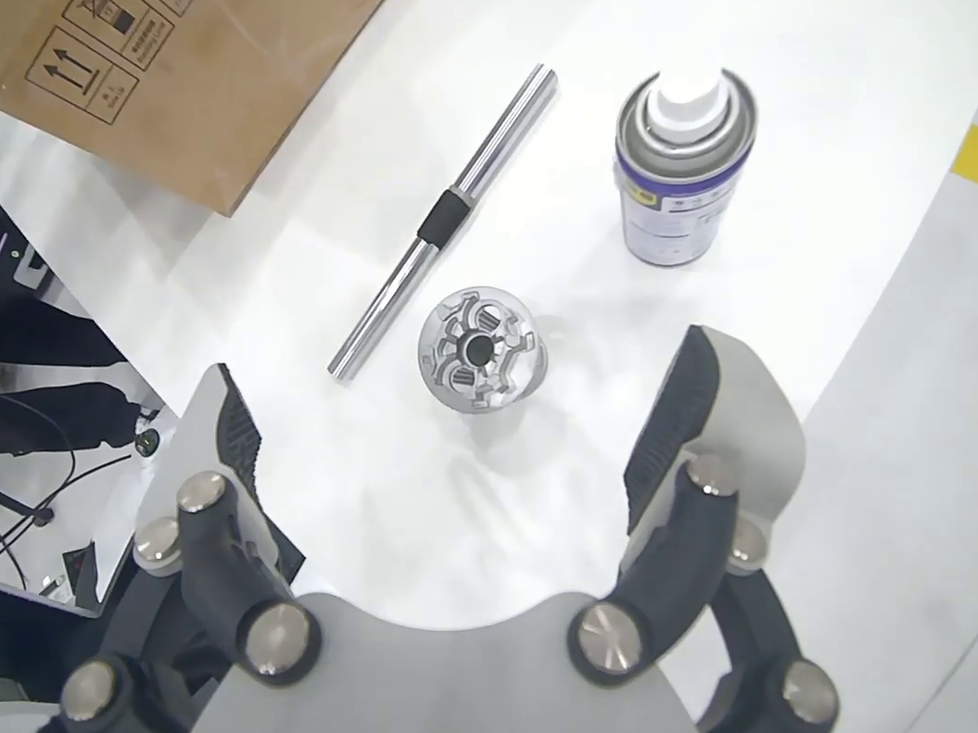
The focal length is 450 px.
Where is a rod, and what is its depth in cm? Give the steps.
Position in the image: (442, 220)
Endpoints: (333, 376), (550, 70)
Size in pixels = √((550 − 333)² + (376 − 70)²) = 375 px
Real size ≈ 23.0 cm
Depth = focal length × real size / size in pixels = 450 × 23.0 / 375 = 27.6 cm
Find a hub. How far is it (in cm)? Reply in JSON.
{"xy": [482, 362], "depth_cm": 20.4}
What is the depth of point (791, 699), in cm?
6.0
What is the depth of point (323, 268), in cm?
31.7
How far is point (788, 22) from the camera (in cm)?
23.0
